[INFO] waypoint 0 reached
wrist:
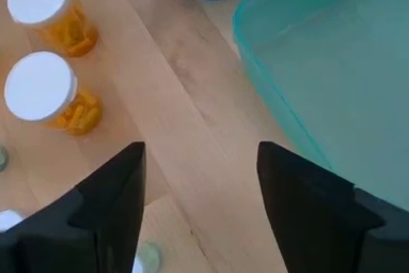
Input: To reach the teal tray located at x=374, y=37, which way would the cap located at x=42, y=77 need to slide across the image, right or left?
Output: right
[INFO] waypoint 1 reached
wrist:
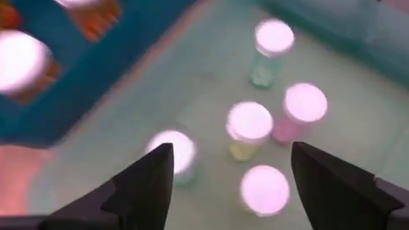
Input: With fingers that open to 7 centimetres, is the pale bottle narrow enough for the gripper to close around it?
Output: Yes
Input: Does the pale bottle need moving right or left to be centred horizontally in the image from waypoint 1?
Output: left
